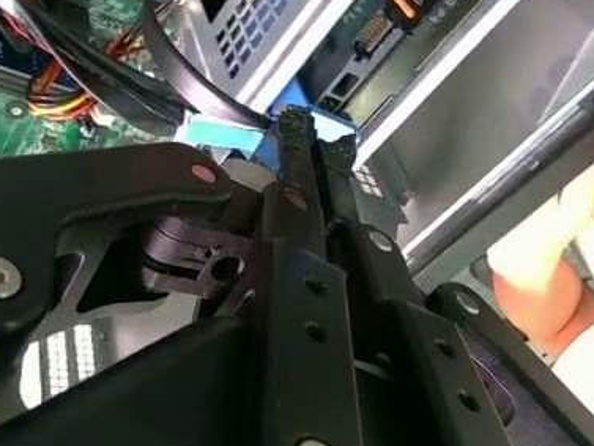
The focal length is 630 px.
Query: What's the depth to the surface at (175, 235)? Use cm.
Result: Around 11 cm.
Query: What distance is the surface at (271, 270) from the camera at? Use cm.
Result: Around 9 cm.
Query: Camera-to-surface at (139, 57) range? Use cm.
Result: Around 25 cm.
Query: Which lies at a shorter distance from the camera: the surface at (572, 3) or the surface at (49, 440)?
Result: The surface at (49, 440).
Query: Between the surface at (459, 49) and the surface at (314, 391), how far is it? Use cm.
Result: Around 13 cm.
